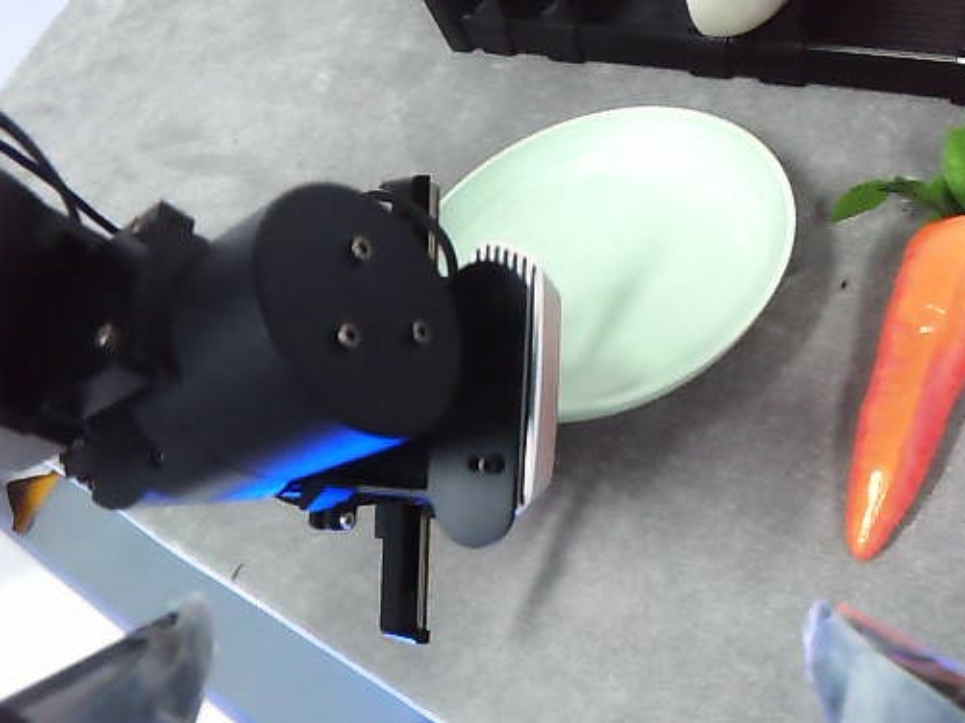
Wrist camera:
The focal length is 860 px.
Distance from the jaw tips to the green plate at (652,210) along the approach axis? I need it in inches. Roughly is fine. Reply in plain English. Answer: Along the gripper's pointing direction, the green plate at (652,210) lies ahead of the fingertips by 13 inches.
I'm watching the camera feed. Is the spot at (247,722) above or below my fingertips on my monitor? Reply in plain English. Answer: In the image, the spot at (247,722) is below the fingertips.
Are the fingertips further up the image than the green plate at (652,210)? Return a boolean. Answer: False.
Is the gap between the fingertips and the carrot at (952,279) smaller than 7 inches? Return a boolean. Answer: False
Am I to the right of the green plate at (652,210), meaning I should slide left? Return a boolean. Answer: False
